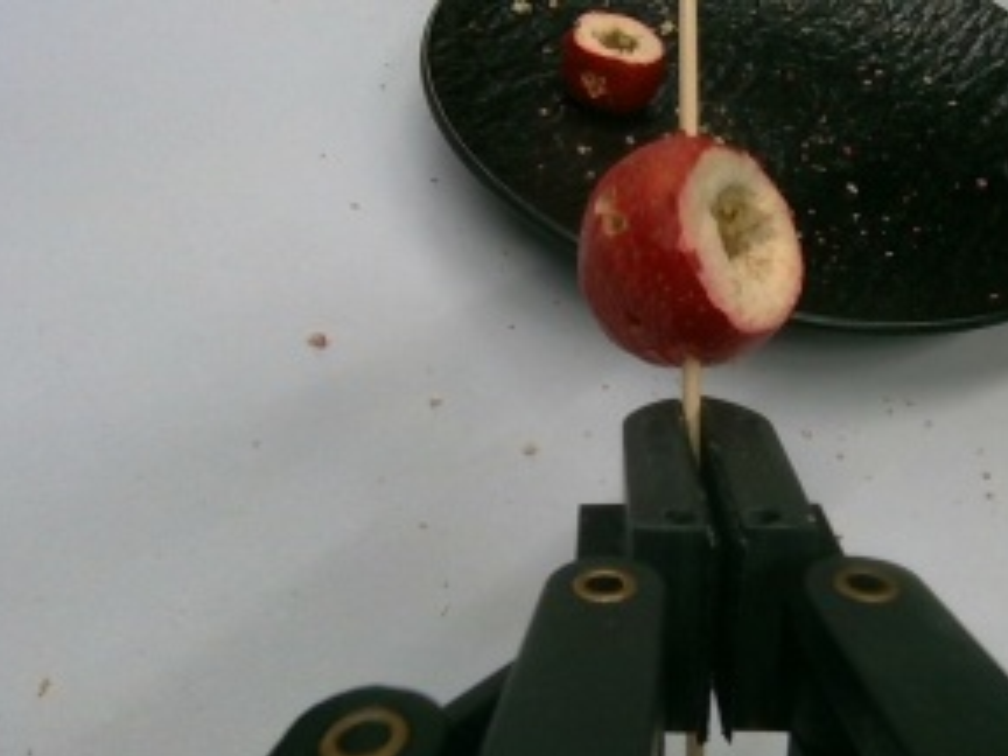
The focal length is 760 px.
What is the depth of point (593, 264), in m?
0.087
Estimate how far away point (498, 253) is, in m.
0.197
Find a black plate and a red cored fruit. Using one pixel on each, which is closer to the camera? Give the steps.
Black plate: at (925, 124), depth ≈ 24.0 cm
Red cored fruit: at (687, 253), depth ≈ 7.8 cm
Depths: 7.8 < 24.0
Closer: red cored fruit
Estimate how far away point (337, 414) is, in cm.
16.3
